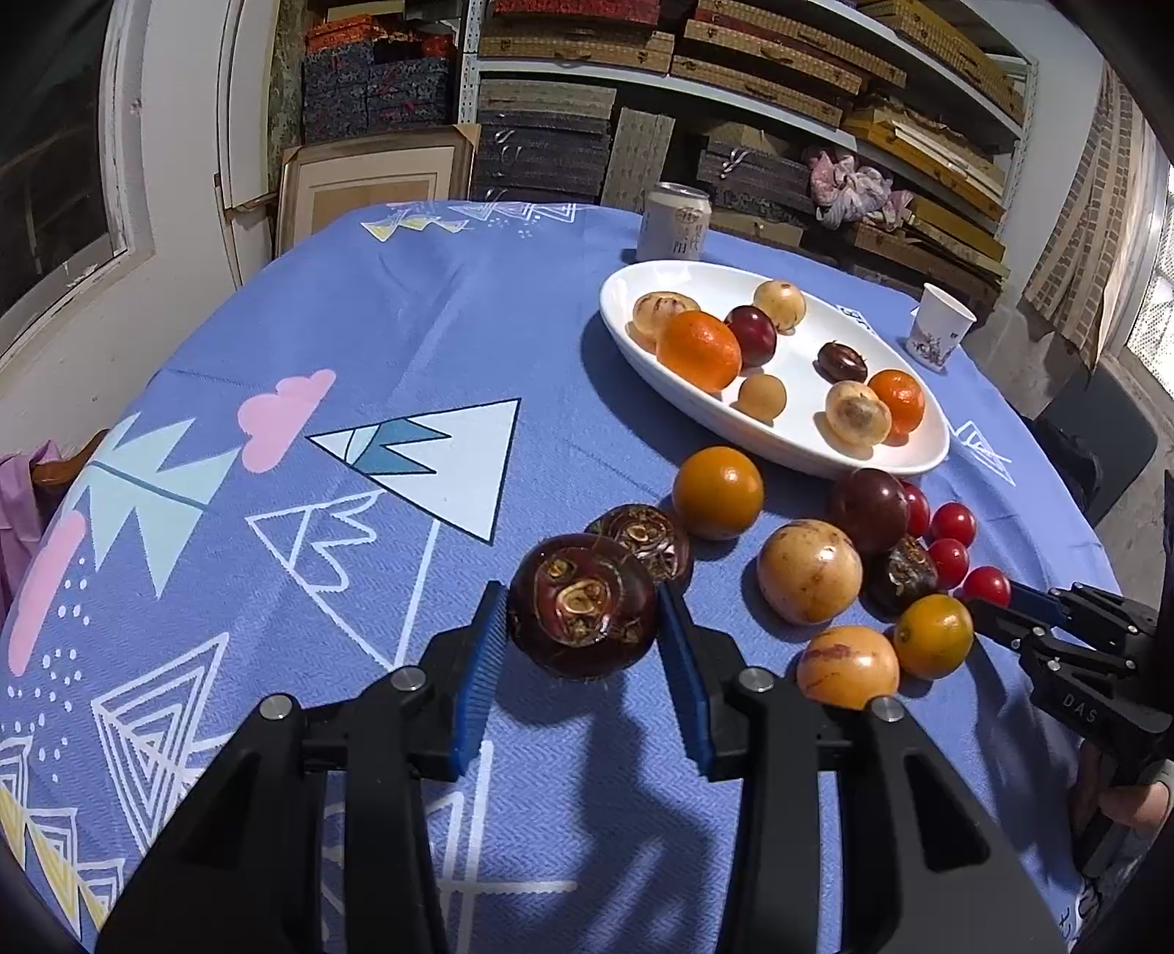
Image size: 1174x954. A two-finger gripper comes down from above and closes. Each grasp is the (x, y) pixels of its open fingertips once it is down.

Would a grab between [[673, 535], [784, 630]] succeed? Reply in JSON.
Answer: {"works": false, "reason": "finger_hits_object"}

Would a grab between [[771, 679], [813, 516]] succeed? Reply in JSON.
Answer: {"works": false, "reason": "blocked"}

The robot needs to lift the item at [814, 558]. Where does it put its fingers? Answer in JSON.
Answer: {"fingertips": [[701, 552], [879, 615]]}

